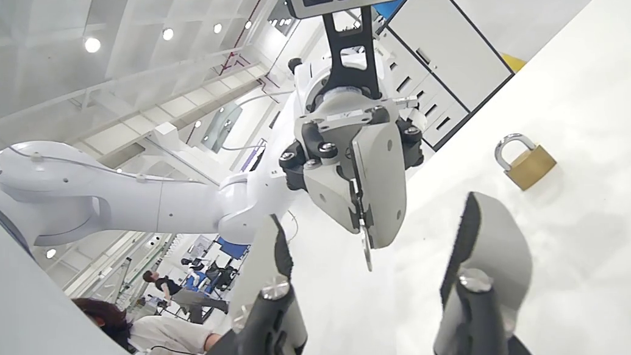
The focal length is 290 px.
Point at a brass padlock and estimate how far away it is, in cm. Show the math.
Pixel: (530, 166)
Endpoints: (506, 174), (535, 145)
Size in the image = √((535 − 506)² + (174 − 145)²) = 41 px
True size ≈ 4.0 cm
Depth = focal length × true size ÷ size in the image = 290 × 4.0 ÷ 41 = 28.3 cm
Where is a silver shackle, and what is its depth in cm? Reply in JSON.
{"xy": [511, 137], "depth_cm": 29.2}
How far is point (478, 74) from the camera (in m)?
1.919
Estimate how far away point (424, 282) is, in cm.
36.9
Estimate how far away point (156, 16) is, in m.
3.615
